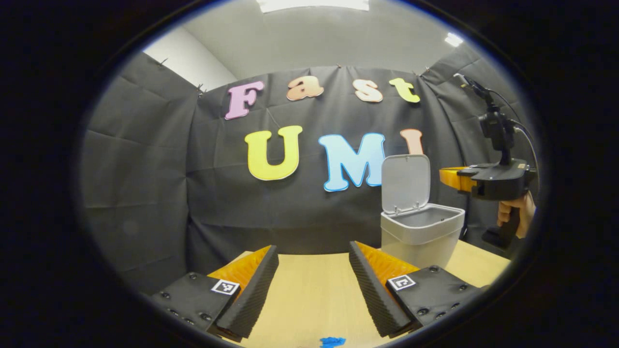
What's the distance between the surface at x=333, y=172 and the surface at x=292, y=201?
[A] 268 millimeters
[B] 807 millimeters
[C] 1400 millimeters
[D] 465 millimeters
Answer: A
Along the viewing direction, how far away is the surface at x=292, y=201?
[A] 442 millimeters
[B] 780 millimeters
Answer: B
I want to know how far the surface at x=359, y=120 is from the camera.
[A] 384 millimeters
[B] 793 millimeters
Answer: B
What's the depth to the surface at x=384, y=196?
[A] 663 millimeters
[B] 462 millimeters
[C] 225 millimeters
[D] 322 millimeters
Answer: B
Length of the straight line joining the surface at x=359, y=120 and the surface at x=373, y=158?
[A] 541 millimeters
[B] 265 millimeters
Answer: B
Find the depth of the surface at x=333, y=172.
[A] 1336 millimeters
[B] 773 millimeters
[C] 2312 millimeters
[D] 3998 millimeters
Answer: B
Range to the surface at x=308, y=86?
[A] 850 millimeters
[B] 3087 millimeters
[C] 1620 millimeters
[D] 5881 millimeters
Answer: A
